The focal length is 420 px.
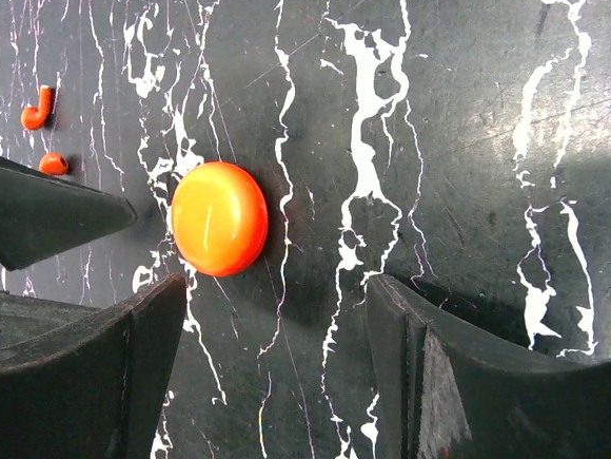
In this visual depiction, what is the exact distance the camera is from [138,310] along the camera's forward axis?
4.00 inches

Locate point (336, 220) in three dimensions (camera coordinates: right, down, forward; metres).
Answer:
(0.012, -0.004, 0.162)

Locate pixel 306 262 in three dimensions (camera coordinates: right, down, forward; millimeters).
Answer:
(0, 14, 172)

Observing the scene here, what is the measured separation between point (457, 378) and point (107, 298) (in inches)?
9.41

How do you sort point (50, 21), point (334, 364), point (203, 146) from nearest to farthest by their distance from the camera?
point (334, 364) → point (203, 146) → point (50, 21)

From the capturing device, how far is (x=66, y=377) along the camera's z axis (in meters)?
0.067

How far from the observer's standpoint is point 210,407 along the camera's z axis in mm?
214

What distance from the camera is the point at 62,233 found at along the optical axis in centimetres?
21.7

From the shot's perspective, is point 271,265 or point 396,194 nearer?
point 396,194

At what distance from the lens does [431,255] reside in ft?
0.468

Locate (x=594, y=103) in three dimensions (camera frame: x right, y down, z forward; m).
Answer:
(0.079, -0.034, 0.114)

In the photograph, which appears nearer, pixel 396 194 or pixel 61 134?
pixel 396 194

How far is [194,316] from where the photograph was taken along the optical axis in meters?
0.213

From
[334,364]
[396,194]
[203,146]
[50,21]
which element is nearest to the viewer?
[396,194]

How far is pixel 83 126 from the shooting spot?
0.253m

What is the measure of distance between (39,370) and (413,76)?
13.2 centimetres

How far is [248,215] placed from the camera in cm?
16.4

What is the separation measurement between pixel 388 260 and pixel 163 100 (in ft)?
0.462

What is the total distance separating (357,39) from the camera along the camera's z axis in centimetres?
15.0

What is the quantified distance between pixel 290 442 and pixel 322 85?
15.4cm

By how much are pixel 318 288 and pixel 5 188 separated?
162 mm
